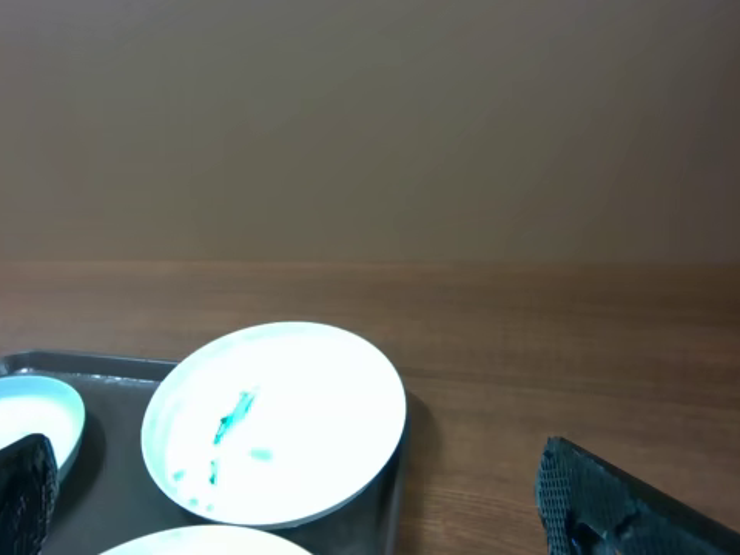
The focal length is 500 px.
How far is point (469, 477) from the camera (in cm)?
31.5
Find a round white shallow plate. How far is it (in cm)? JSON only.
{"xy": [275, 418], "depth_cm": 36.6}
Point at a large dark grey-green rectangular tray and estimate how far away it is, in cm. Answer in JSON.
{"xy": [113, 509], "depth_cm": 32.0}
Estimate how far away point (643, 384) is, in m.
0.376
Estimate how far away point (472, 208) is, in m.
0.572
